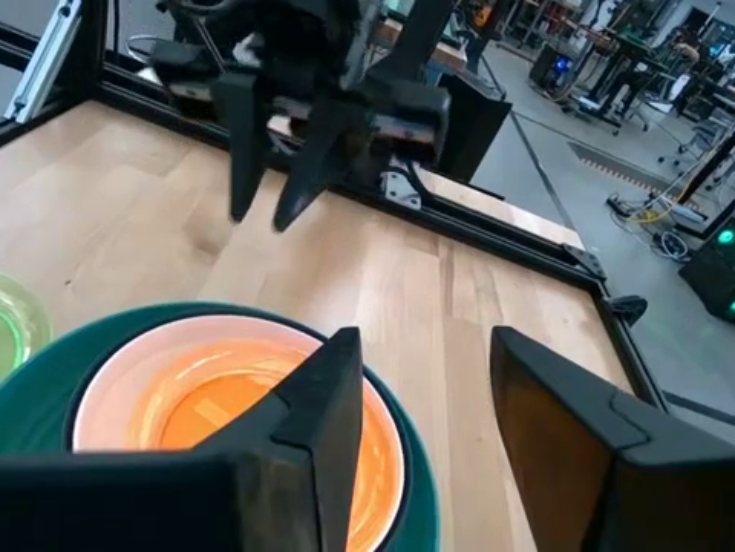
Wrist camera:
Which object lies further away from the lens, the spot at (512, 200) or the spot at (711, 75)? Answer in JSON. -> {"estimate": "spot at (711, 75)"}
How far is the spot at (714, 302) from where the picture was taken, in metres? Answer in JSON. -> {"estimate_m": 3.02}
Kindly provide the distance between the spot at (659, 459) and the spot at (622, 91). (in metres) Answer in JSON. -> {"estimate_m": 6.07}
